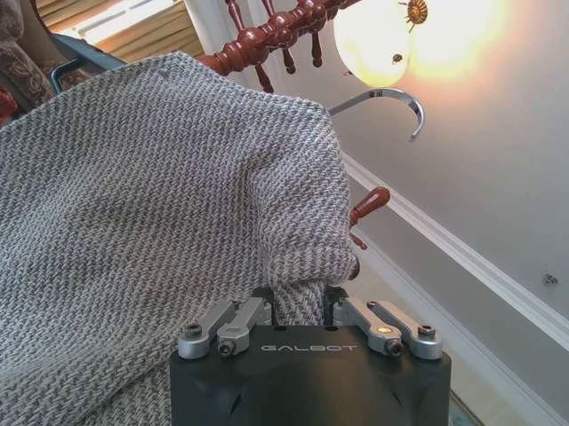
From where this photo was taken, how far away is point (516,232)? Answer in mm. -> 2250
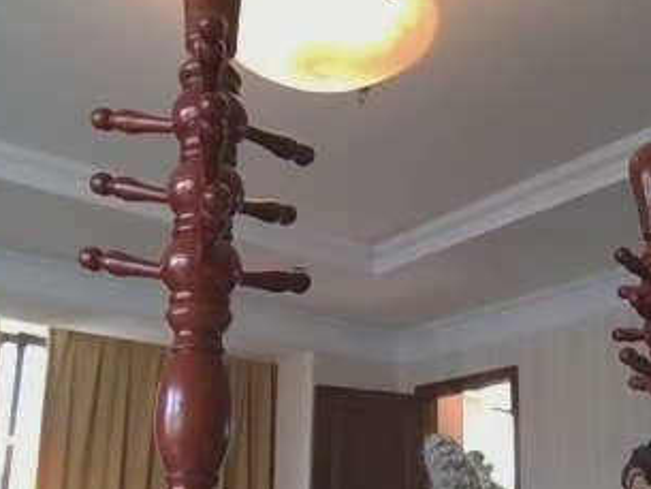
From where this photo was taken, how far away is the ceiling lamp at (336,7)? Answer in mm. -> 1963
